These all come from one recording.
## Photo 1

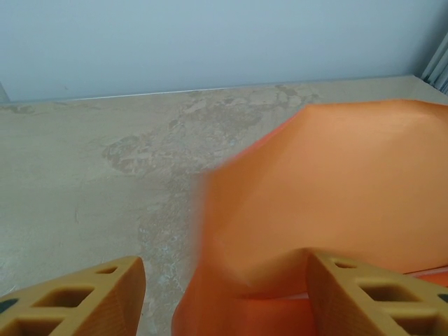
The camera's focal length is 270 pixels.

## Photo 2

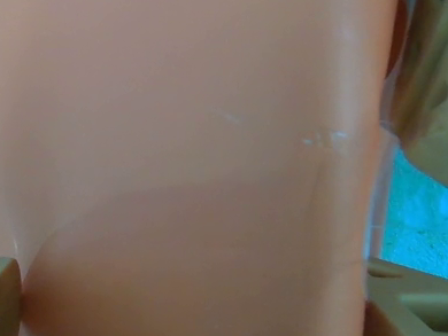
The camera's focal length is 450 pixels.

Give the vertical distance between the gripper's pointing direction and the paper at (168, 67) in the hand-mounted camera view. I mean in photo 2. Just 1.7in up.
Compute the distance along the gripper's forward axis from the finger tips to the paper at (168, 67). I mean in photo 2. About 0.3in.
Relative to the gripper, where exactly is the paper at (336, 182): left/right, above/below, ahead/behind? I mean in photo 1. Move the gripper 1.4in to the right, 1.1in up and 0.3in forward.
